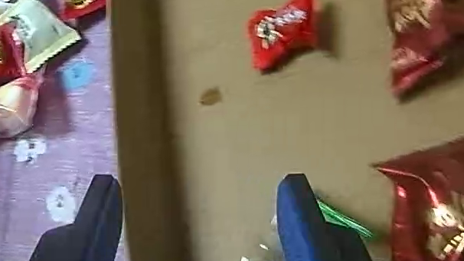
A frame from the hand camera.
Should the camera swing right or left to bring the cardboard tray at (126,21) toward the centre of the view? Left.
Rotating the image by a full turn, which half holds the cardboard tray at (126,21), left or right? Left.
